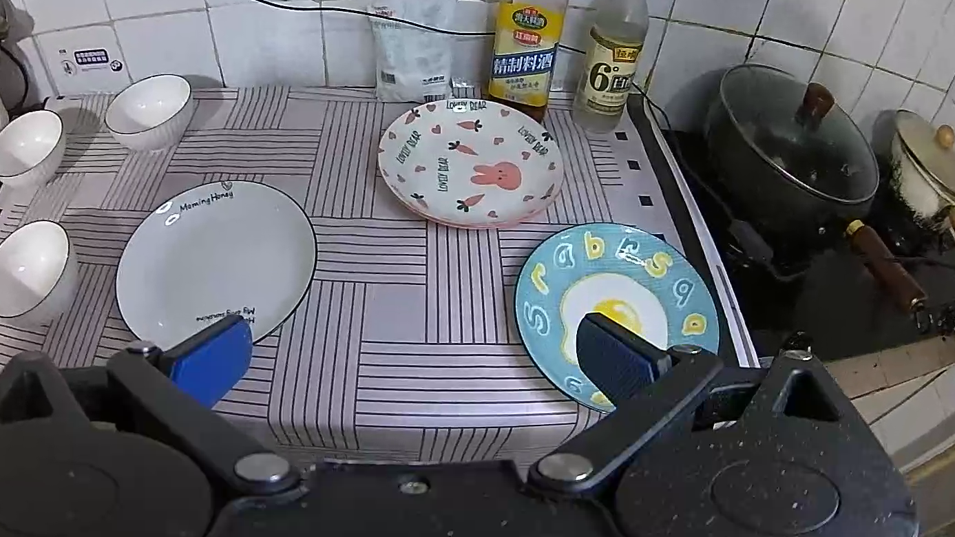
[request] Would the part of the lidded pot at <792, 148> be in the half of this photo touching the neighbouring image if the neighbour went on the right?
[reply] Yes
[request] If the image were rotated by four quarter turns, would the lidded pot at <792, 148> sit on the left or right?
[reply] Right
